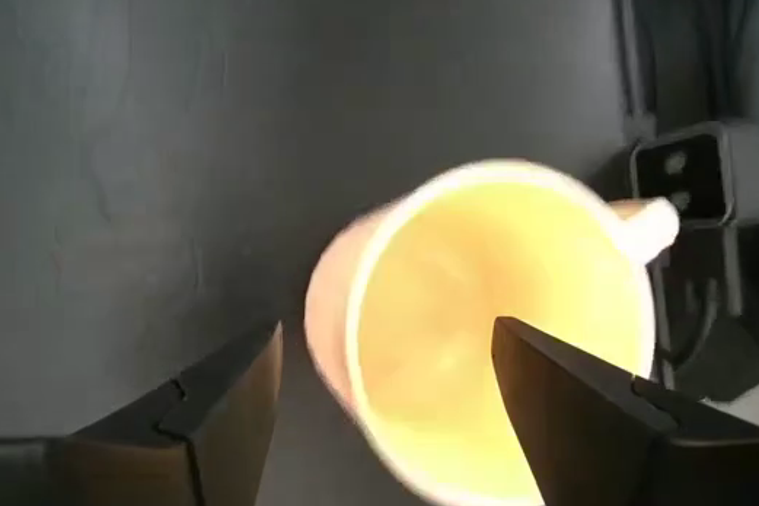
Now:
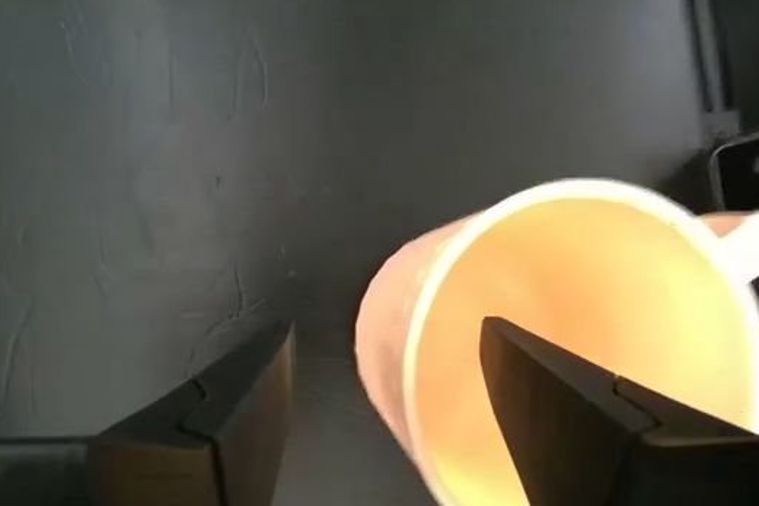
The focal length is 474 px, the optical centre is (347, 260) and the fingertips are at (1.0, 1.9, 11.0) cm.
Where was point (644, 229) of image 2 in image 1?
[562, 212]
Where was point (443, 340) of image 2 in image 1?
[386, 309]
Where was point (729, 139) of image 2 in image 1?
[646, 140]
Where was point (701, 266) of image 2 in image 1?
[608, 246]
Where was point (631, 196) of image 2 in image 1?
[551, 181]
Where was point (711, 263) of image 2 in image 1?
[615, 242]
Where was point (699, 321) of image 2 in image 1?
[604, 293]
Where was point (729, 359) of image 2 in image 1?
[624, 325]
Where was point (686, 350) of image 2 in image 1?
[593, 319]
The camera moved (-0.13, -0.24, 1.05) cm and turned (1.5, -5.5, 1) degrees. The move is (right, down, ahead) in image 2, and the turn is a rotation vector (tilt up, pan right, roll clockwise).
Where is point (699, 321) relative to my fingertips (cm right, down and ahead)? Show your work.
Match in image 1: (604, 293)
Lens distortion: small, but the parallax is too slight for a reliable depth
Estimated depth ≈ 10.9 cm
Right of the camera = (x − centre x) × depth / focal length = (699 − 347) × 10.9 / 474 = 8.1 cm
Down from the camera = (y − centre y) × depth / focal length = (321 − 260) × 10.9 / 474 = 1.4 cm
From the fingertips = (right, down, depth) − fingertips = (8.1, 1.4, 10.9) − (1.0, 1.9, 11.0) = (7.1, -0.5, -0.1) cm
Between the fingers? no
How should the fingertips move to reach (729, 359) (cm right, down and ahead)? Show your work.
Match in image 1: (624, 325)
Lens distortion: small
With the camera's turn undone = (624, 325) rotated by (-1.5, 5.5, -1) degrees = (691, 337)
Disparity in x = 691 − 729 = -38 px
Pixels from centre = 691 − 347 = 344 px
Depth = (focal length × move right − pixels from centre × move ahead) / disparity = (474 × (-0.13) − 344 × 1.05) / (-38) = (-61.62 − 361.2) / (-38) = -422.82 / (-38) = 11.1 cm
Right of the camera ≈ 9.1 cm
Down from the camera ≈ 2.4 cm
From the fingertips = (right, down, depth) − fingertips = (9.1, 2.4, 11.1) − (1.0, 1.9, 11.0) = (8.1, 0.5, 0.1) cm
Between the fingers? no
